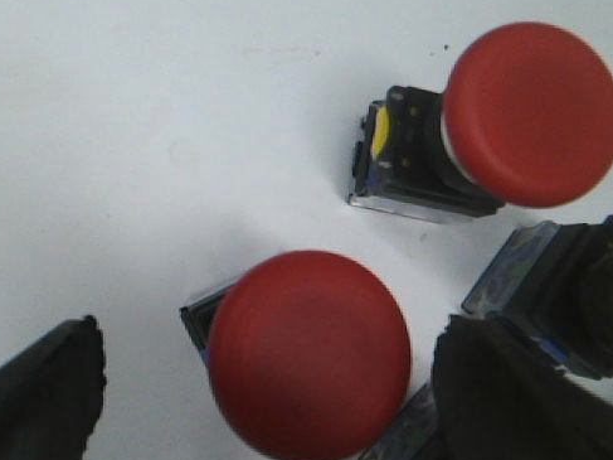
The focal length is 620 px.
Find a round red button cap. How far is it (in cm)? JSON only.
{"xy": [311, 343], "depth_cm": 11.2}
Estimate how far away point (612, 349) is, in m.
0.149
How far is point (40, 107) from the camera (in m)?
0.182
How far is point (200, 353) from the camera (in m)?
0.166
